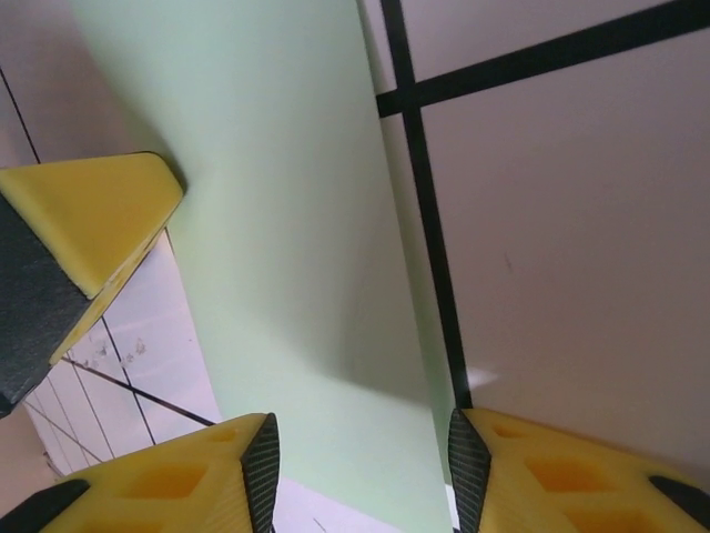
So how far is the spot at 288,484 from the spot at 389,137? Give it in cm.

The estimated distance from the spot at 389,137 to the spot at 288,484 is 12.9cm.

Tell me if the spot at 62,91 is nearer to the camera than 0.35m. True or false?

True

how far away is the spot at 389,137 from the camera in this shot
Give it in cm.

The distance between the lens and the spot at 389,137 is 8.0cm.

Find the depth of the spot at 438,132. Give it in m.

The z-distance from the camera to the spot at 438,132 is 0.074m.

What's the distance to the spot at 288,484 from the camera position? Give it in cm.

The distance from the camera to the spot at 288,484 is 15.5cm.

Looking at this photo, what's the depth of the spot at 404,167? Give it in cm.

The spot at 404,167 appears at a camera distance of 8.0cm.

